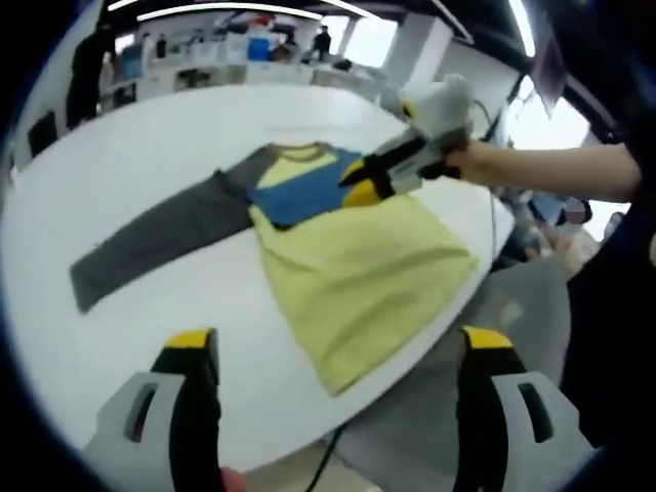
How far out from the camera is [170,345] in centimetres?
6.6

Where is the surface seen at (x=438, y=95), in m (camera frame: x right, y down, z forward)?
(0.099, -0.141, 0.161)

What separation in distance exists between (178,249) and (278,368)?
189 mm

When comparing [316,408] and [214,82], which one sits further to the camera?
[214,82]

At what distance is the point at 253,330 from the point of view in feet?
0.659

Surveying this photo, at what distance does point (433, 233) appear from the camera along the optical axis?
1.279 feet

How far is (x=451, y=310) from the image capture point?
0.289m

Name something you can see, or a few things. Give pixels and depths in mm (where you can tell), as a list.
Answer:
- folded panel [308, 190]: 365 mm
- garment [349, 256]: 296 mm
- worktop [133, 154]

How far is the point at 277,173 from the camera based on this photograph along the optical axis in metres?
0.375

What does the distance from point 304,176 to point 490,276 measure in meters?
0.430

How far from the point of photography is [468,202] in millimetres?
556

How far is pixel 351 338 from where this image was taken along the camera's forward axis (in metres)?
0.224

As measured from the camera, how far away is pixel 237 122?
489mm

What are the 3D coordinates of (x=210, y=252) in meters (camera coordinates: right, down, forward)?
(-0.157, 0.015, 0.241)

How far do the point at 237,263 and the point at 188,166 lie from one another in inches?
9.70

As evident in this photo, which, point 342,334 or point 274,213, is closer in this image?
point 342,334

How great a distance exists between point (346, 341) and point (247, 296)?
0.395 ft

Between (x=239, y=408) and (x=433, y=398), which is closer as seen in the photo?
(x=239, y=408)
